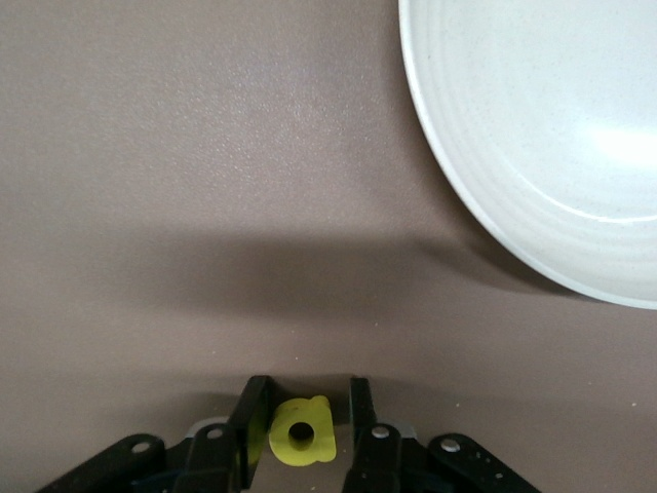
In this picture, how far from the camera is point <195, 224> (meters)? about 0.149 m
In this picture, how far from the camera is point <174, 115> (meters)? about 0.143 m
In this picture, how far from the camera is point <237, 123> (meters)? about 0.145 m
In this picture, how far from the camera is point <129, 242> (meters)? about 0.148 m
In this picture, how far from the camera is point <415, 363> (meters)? about 0.162 m
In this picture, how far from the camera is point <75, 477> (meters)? about 0.097 m
